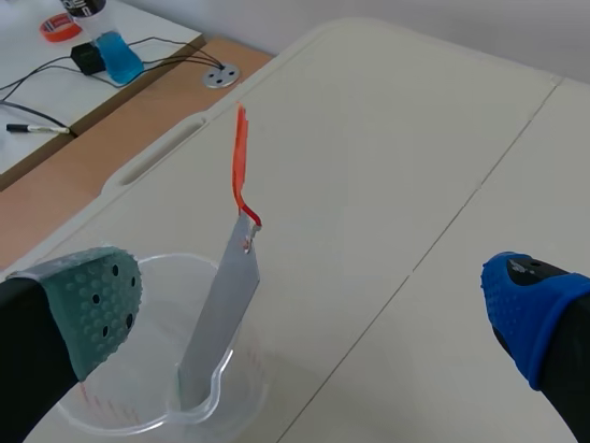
Q: Any idea how wide the blue liquid is? Reply in plain English.
A: The width across the blue liquid works out to 2.4 inches.
Q: Report the depth value at the blue liquid. Reply in plain English.
A: The photo places the blue liquid at a depth of 32.9 inches.
